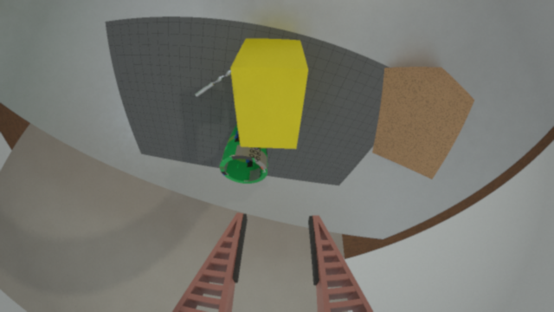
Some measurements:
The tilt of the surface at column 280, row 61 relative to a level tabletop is 90°.
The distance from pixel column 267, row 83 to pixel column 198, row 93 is 3.9 in.
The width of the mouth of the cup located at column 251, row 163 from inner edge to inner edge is 1.5 in.
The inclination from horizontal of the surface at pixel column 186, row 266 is 90°.
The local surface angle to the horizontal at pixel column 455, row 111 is 38°.
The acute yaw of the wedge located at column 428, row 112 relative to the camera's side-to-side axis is 77°.
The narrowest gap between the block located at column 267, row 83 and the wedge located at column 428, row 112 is 3.3 in.
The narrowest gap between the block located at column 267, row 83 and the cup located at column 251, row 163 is 0.5 in.
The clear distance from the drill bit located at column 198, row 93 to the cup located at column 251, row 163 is 2.0 in.
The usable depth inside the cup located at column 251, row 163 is 2.0 in.
